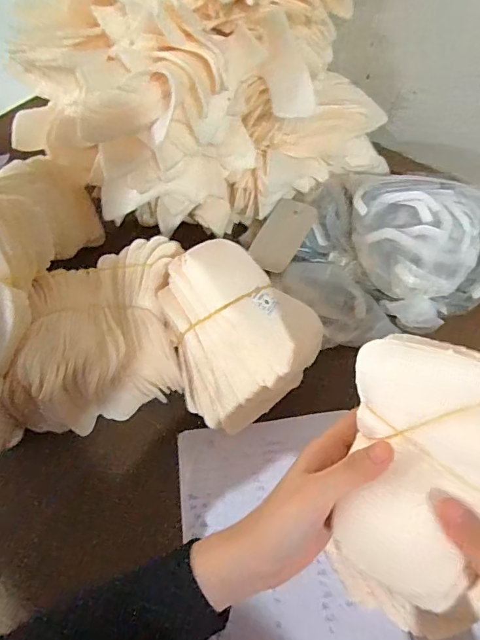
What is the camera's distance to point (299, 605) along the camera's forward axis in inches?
14.43

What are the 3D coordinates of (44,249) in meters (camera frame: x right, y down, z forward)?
(-0.187, -0.067, 0.432)

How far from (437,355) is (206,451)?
0.242m

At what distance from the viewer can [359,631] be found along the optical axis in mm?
354

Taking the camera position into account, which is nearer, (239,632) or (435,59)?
(239,632)

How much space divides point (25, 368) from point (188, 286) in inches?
5.82

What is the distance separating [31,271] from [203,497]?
25.8cm

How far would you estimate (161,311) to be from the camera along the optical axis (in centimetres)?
40.5

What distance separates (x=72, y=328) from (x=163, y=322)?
0.077 m

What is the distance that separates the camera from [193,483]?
1.355 ft

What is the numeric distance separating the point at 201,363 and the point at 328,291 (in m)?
0.178

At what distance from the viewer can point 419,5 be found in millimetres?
529

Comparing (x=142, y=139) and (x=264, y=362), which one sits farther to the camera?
(x=142, y=139)

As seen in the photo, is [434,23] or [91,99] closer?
[91,99]

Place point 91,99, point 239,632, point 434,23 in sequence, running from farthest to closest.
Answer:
point 434,23 → point 91,99 → point 239,632

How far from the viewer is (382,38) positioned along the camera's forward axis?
578 mm

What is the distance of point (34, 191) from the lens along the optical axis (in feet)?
1.468

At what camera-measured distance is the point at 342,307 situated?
0.491 meters

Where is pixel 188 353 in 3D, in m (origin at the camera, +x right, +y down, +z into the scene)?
(-0.046, 0.030, 0.397)

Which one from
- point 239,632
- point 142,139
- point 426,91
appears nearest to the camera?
point 239,632

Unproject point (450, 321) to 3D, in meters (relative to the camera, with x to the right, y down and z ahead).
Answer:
(0.255, 0.002, 0.548)

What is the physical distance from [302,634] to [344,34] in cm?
67.7

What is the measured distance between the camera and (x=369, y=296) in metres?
0.488
